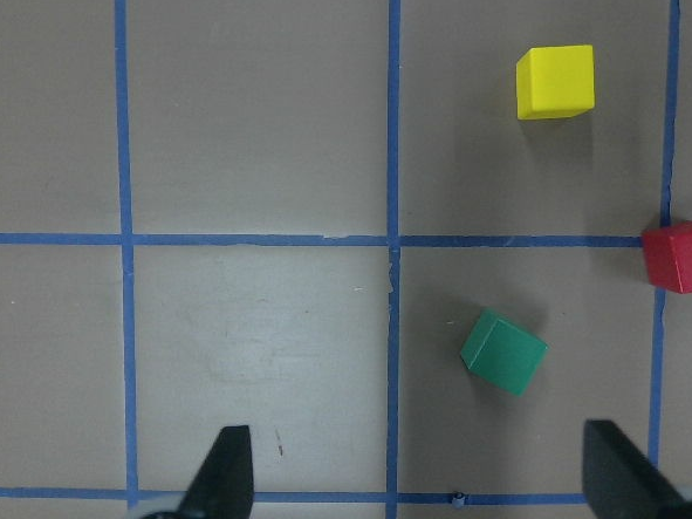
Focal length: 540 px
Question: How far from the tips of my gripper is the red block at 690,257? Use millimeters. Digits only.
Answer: 370

